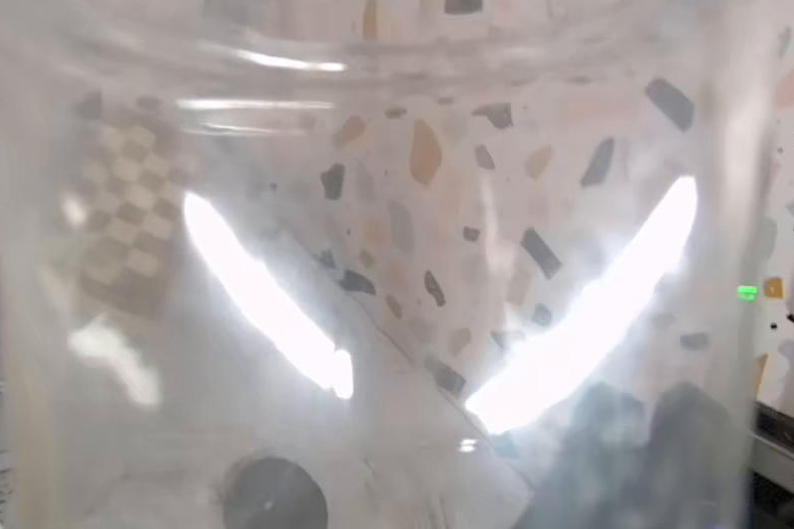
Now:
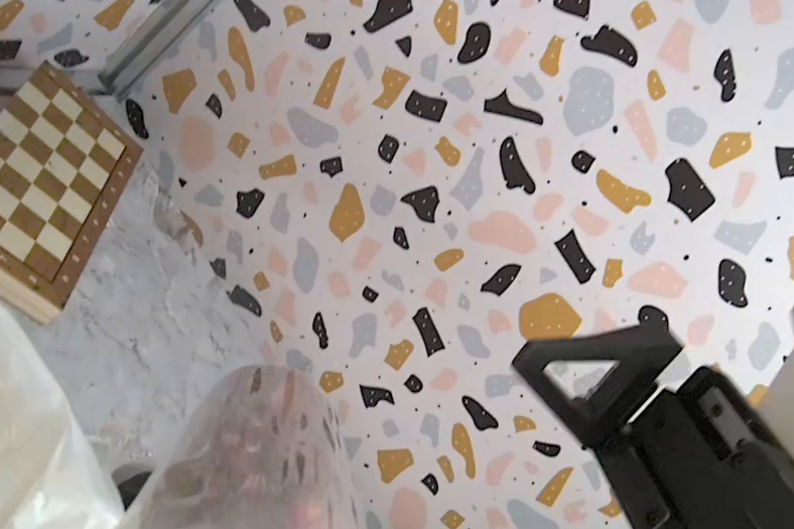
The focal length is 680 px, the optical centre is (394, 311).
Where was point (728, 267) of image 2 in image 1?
out of view
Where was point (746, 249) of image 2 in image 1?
out of view
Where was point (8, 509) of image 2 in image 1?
out of view
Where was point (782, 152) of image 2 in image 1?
out of view
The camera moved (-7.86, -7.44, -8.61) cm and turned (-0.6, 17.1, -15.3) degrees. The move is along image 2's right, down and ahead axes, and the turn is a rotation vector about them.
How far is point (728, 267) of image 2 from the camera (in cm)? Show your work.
In image 1: out of view, so can't triangulate
Depth: about 67.0 cm
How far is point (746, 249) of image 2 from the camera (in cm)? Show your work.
In image 1: out of view, so can't triangulate
Depth: about 66.1 cm
